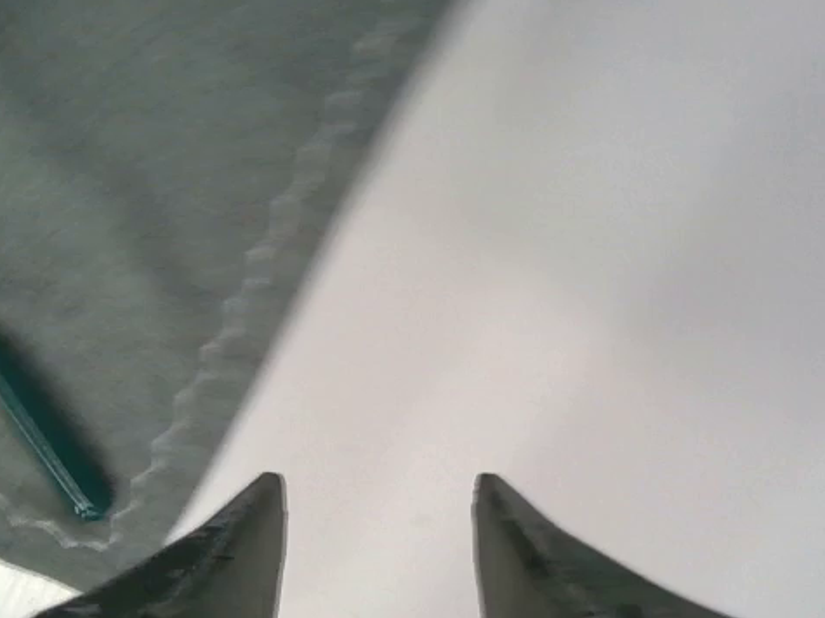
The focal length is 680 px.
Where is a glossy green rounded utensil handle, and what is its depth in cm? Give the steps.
Pixel: (51, 436)
Edges: (21, 435), (57, 410)
Apparent size = sqrt((57 - 21)^2 + (435 - 410)^2) = 44 px
Actual size ≈ 1.7 cm
Distance from the camera = focal length * actual size / apparent size = 680 * 1.7 / 44 = 26.3 cm
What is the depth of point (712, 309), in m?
0.31
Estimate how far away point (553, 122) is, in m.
0.29
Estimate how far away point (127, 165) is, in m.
0.26
